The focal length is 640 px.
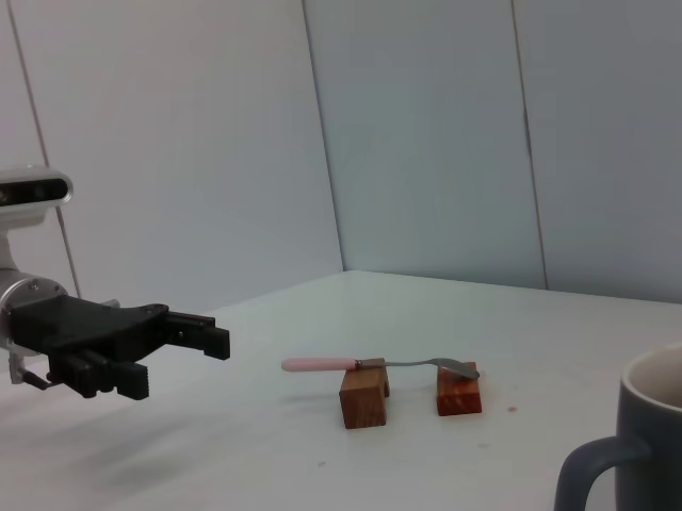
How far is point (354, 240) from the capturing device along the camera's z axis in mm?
1041

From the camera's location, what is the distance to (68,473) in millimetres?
478

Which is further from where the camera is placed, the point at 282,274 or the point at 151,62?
the point at 282,274

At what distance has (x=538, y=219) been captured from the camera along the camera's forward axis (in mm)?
764

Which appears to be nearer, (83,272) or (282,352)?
(282,352)

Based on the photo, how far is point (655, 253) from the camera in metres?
0.662

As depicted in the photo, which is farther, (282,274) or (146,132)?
(282,274)

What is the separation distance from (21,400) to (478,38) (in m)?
0.642

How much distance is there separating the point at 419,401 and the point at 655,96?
378 mm

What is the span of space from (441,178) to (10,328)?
0.566 meters

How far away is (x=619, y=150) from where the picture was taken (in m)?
0.666

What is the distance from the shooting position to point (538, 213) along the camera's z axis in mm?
761

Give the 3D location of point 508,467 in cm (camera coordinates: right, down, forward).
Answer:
(9.5, 12.6, 38.6)

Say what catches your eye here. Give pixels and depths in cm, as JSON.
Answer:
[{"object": "spoon", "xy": [377, 364], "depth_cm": 50.1}]

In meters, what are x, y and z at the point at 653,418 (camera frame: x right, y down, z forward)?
(0.115, 0.061, 0.246)

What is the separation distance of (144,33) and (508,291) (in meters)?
0.577

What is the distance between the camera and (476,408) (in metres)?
0.465

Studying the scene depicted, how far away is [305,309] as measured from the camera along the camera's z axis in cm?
86.5
